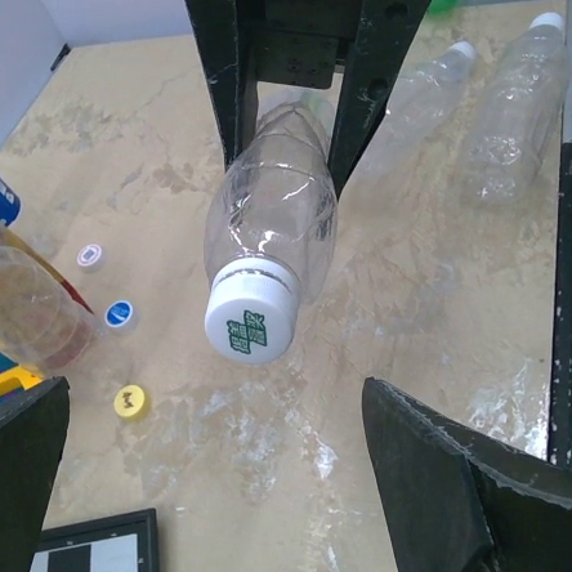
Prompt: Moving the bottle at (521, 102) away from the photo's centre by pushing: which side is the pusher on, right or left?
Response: left

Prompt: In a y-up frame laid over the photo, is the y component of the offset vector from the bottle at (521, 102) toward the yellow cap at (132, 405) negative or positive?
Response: negative

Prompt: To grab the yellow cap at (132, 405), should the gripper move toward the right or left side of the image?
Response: left

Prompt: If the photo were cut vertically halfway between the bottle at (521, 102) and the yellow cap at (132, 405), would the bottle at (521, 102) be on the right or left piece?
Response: right

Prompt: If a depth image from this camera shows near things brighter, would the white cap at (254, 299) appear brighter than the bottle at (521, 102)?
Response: yes

